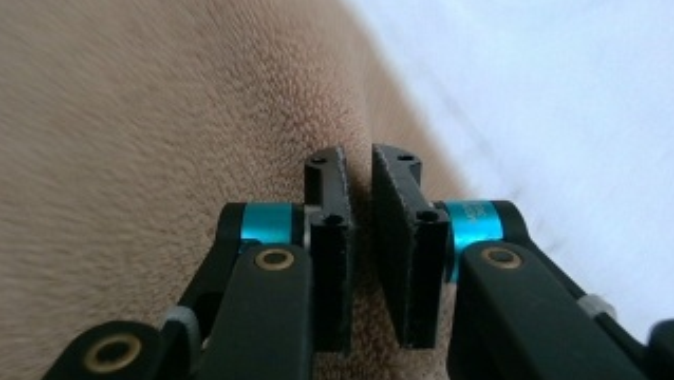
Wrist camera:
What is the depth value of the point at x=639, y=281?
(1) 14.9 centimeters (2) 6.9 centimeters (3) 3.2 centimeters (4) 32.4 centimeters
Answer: 1
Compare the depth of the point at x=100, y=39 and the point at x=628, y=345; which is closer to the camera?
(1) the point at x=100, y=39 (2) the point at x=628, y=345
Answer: 2
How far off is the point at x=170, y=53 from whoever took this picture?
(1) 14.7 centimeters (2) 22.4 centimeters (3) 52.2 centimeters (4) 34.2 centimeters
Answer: 1
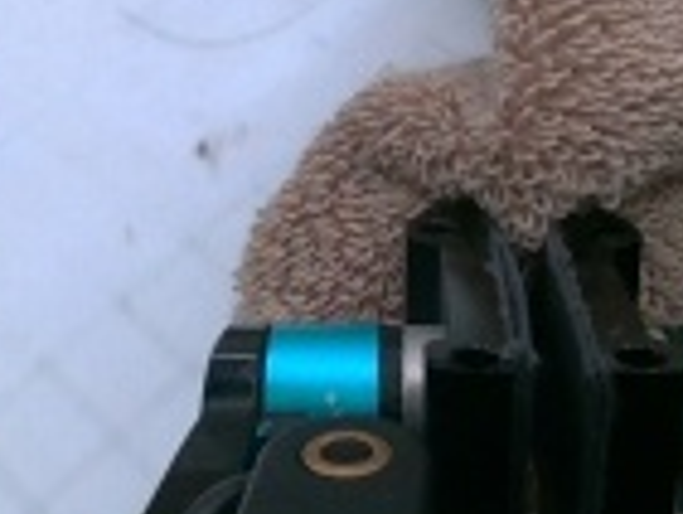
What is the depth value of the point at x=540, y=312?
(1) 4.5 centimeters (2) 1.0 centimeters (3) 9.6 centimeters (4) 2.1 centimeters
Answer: 3
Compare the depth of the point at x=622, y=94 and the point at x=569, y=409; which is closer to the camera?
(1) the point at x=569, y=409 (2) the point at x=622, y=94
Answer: 1
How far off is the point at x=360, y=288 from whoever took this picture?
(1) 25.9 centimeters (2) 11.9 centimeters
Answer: 2
